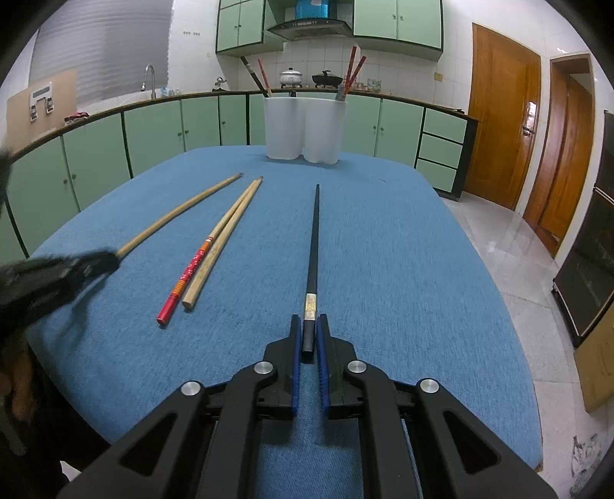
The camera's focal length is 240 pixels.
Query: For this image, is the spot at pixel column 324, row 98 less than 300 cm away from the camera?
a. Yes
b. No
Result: a
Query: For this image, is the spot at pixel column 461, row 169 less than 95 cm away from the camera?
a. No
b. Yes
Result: a
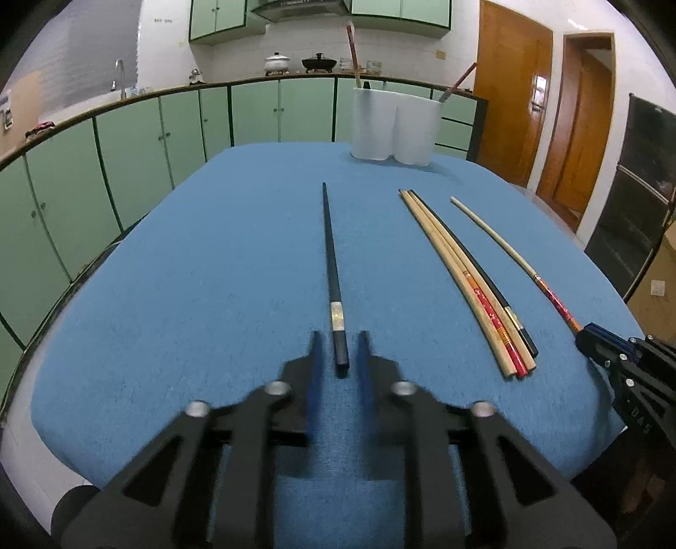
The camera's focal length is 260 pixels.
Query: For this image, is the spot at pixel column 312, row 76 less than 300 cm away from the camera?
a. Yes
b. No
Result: a
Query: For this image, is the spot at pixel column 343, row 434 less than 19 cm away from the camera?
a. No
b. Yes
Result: b
